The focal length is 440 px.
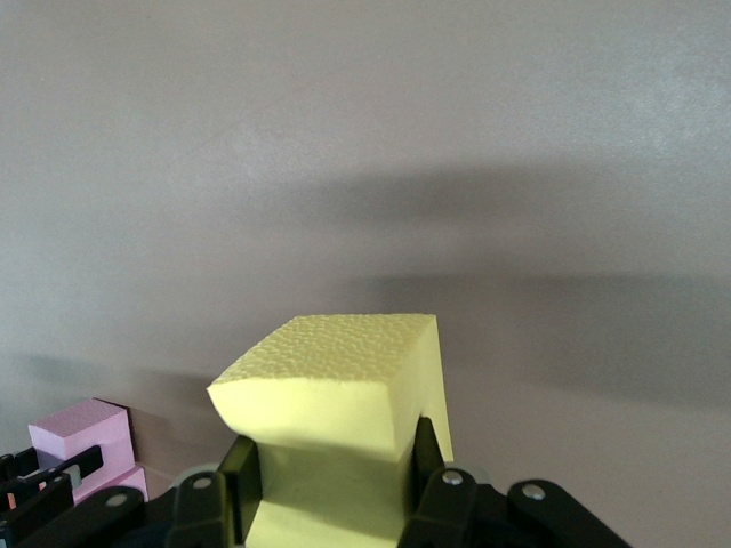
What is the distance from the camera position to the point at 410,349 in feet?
0.443

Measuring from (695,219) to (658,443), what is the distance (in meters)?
0.125

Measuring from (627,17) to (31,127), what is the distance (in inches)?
18.47

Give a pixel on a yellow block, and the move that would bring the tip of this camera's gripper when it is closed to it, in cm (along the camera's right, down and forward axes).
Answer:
[331, 394], offset (0.1, -2.9, -4.8)

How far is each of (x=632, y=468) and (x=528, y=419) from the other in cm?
6.1

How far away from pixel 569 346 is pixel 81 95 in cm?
41.5

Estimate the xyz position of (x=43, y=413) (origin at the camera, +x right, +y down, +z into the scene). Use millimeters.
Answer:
(-381, 162, 514)

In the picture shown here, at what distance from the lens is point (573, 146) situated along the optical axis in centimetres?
22.6

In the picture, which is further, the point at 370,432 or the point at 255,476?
the point at 255,476

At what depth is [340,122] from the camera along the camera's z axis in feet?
0.902

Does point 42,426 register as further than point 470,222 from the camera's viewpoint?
Yes

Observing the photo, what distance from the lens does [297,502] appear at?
0.424 feet

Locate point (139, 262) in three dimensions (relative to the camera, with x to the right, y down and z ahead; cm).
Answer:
(-19.8, -1.2, 38.1)

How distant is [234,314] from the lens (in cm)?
35.0

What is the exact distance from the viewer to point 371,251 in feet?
0.944

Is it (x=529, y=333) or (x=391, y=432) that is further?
(x=529, y=333)

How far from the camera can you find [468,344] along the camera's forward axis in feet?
0.905

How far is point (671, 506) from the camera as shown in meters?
0.249
